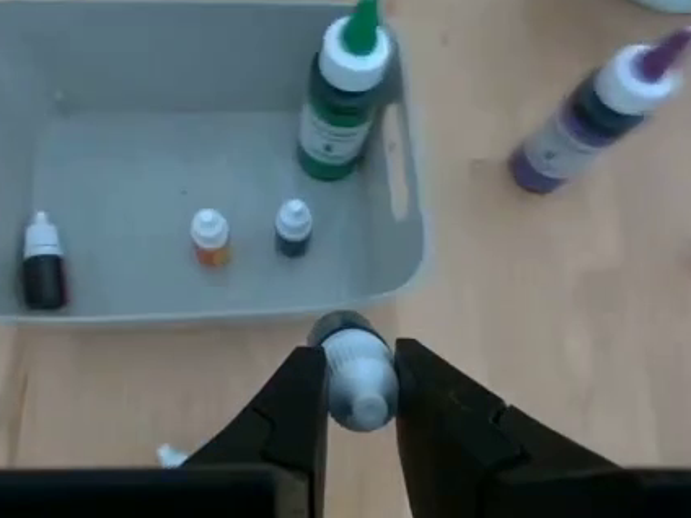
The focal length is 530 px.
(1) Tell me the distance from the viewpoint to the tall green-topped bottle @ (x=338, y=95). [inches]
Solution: Roughly 8.8in from the viewpoint.
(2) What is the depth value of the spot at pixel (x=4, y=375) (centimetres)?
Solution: It's 23.9cm away.
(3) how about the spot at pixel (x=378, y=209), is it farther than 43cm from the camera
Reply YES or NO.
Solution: NO
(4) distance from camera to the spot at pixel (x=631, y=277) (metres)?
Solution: The spot at pixel (x=631, y=277) sits about 0.316m away.
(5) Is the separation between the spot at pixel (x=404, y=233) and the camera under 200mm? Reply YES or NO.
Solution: NO
